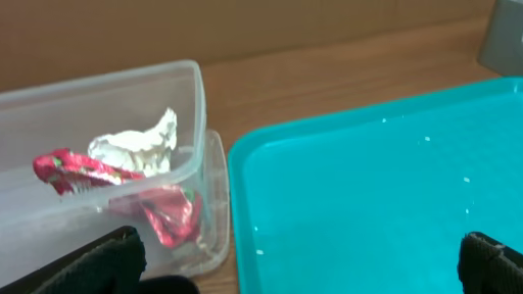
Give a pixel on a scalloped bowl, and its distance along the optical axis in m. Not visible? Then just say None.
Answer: None
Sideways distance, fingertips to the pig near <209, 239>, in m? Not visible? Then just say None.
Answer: None
Is the gripper going to be short of the tub near <195, 147> even after moving 0.2 m in the direction it points? Yes or no? Not visible? Then just say None.
Answer: no
